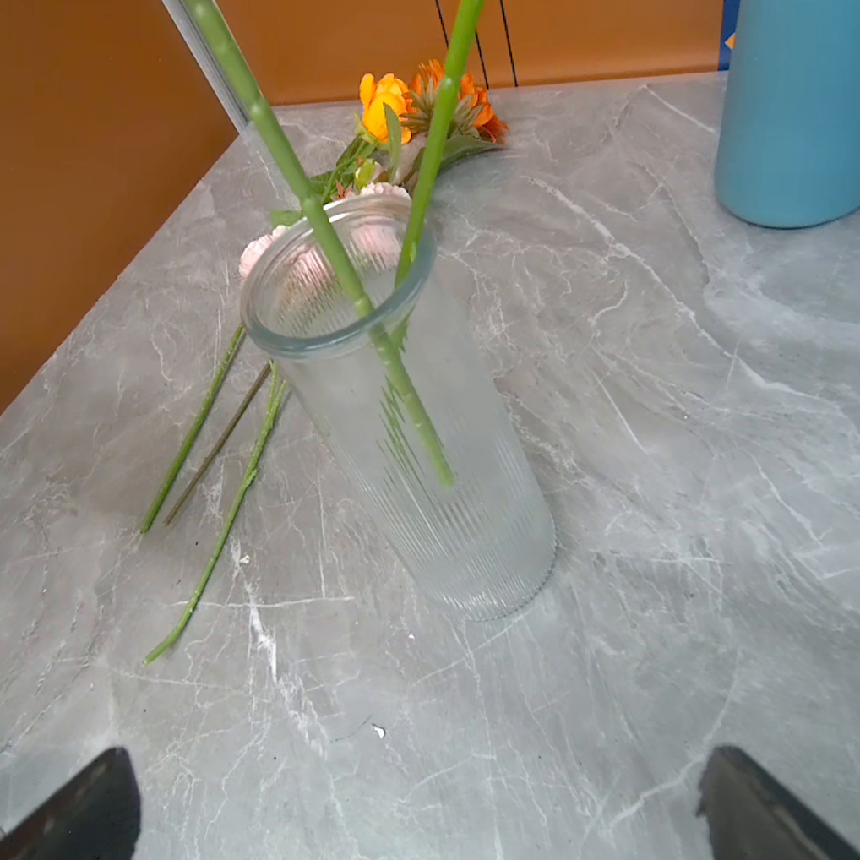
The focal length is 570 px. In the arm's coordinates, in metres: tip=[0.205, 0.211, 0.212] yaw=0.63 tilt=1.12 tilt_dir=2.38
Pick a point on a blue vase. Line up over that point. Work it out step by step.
Blue vase: at (830, 18)
Going straight down, the gripper lands at: (574, 838)
Offset right in the image ~ 0.196 m
Offset up in the image ~ 0.315 m
Image right, in the arm's axes = (cos(yaw), sin(yaw)) = (cos(0.63), sin(0.63)) = (0.808, 0.589)
Image up, in the arm's axes = (-sin(yaw), cos(yaw)) = (-0.589, 0.808)
Move = offset right * image right + offset up * image up = 0.196 * (0.808, 0.589) + 0.315 * (-0.589, 0.808) = (-0.027, 0.370) m
New position = tip + move = (0.205, 0.211) + (-0.027, 0.370) = (0.178, 0.581) m
Length of the move = sqrt((-0.027)**2 + 0.370**2) = 0.371 m
Lined up to begin with (within 0.02 m)? 0.371 >= 0.02, so no
